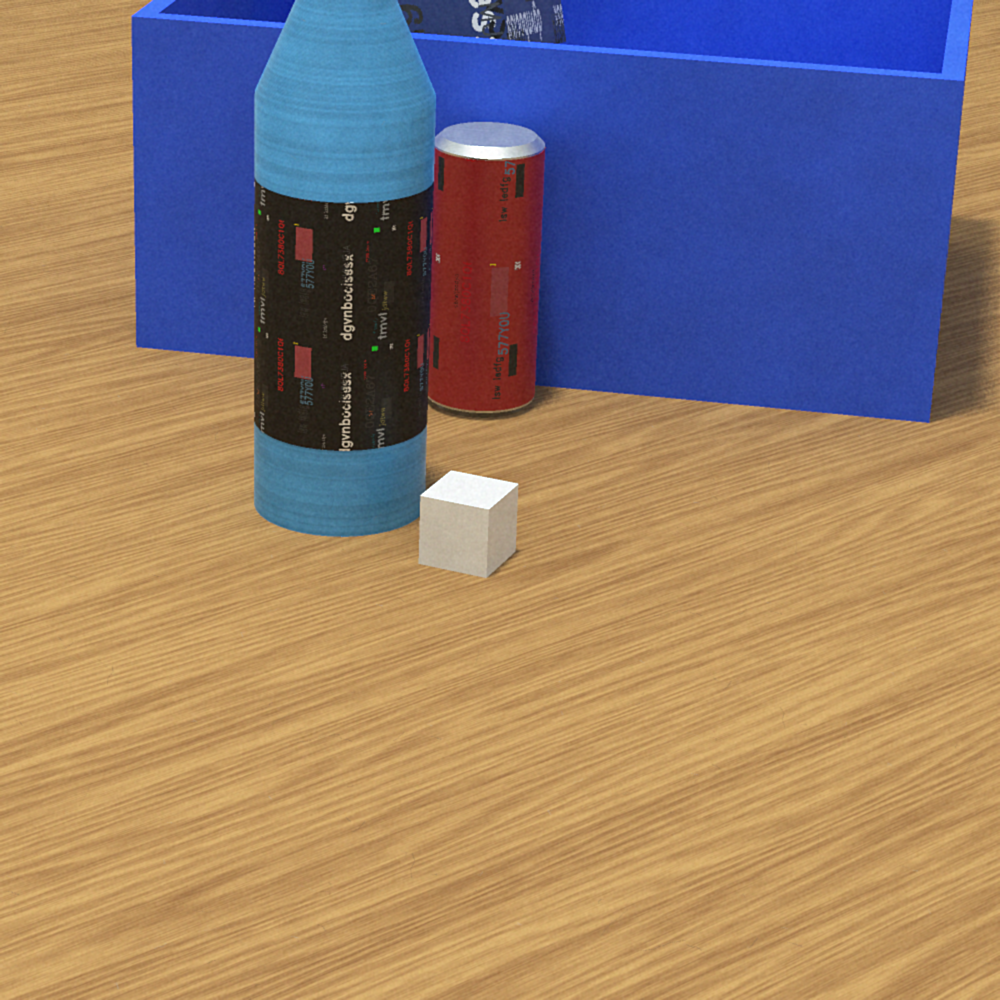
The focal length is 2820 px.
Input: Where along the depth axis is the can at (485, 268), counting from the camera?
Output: 1.32 m
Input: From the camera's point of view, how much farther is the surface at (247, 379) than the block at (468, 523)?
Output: 0.22 m
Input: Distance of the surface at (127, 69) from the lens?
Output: 1.95 m
